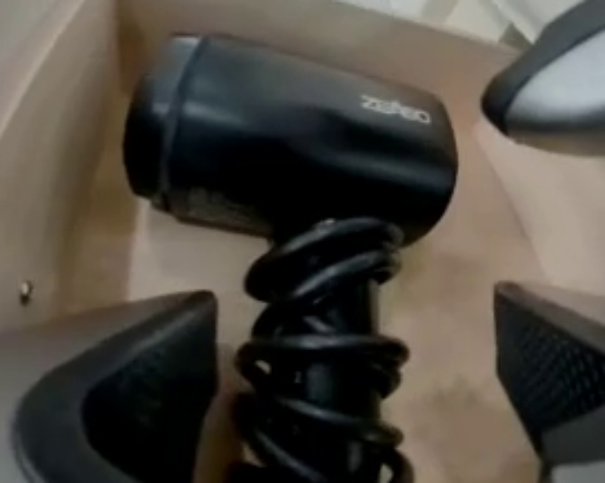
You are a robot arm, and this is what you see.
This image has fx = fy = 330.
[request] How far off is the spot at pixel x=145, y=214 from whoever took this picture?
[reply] It's 0.143 metres away.
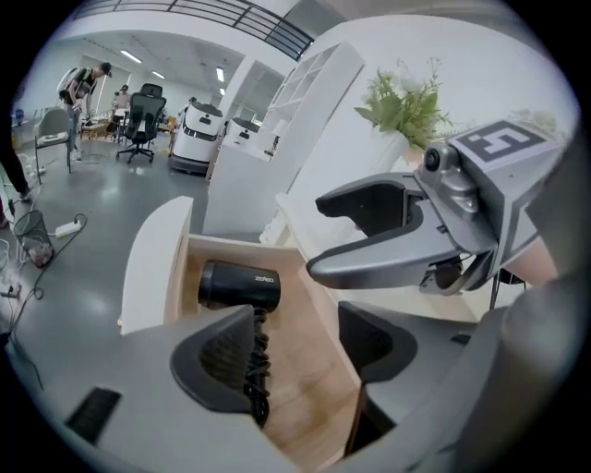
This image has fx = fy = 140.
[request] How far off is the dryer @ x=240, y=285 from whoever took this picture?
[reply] It's 0.182 metres away.
